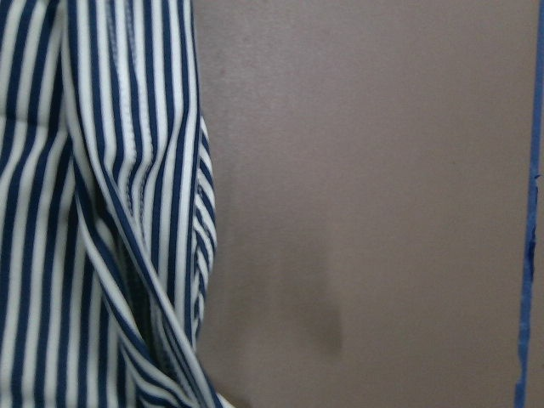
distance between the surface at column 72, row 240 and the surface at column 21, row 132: 1.6 inches
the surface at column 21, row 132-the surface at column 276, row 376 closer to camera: the surface at column 21, row 132
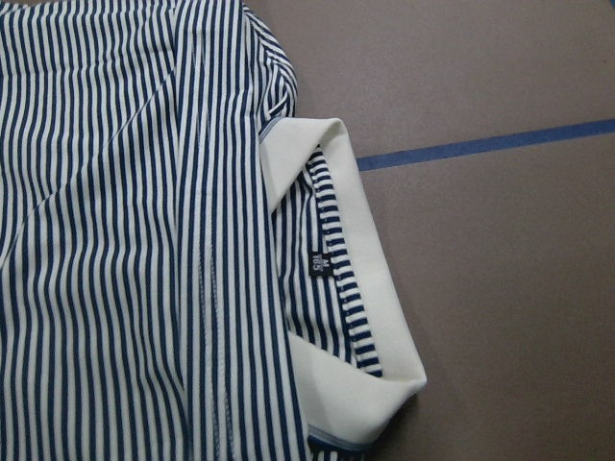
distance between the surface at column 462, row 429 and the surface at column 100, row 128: 10.8 inches
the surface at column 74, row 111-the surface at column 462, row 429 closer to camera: the surface at column 462, row 429
